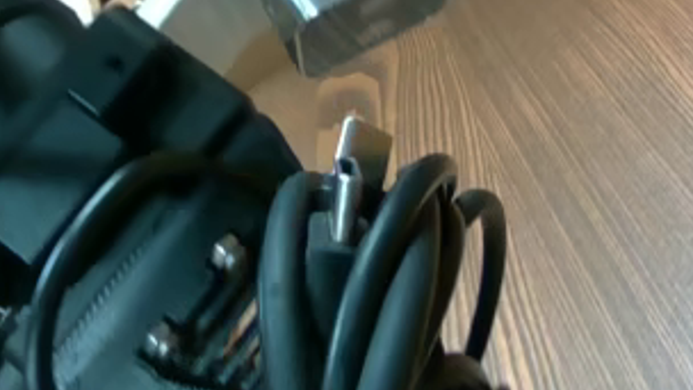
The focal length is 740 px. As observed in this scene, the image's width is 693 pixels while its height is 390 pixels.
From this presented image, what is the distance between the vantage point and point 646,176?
0.41m

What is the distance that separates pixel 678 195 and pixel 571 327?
0.09 m

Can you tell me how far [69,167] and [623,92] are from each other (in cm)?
41.2

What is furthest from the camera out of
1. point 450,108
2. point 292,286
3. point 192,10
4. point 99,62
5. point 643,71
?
point 450,108

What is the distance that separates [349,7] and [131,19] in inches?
1.83

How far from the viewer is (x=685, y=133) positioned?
1.368 feet

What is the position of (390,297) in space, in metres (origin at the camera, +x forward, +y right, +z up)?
(0.085, 0.005, -0.011)

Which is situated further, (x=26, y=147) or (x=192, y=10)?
(x=192, y=10)

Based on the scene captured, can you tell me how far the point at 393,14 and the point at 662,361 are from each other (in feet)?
0.80

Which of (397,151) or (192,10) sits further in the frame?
(397,151)

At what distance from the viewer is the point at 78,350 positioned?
0.437 feet

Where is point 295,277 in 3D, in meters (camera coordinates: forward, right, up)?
(0.087, -0.006, -0.009)

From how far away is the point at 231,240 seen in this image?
0.14 meters

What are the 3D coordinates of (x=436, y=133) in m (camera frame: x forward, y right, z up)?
(0.575, 0.069, 0.048)

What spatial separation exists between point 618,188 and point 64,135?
355 mm

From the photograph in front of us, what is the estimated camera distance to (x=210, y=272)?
0.14m

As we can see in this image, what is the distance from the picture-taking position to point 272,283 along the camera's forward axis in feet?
0.28

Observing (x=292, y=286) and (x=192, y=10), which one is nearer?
(x=292, y=286)

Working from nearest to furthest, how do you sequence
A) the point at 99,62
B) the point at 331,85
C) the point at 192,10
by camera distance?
the point at 99,62 → the point at 192,10 → the point at 331,85

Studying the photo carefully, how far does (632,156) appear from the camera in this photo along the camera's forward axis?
430 millimetres

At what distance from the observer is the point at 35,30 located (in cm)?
15.3

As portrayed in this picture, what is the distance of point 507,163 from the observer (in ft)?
1.63

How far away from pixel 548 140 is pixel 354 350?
1.403 feet
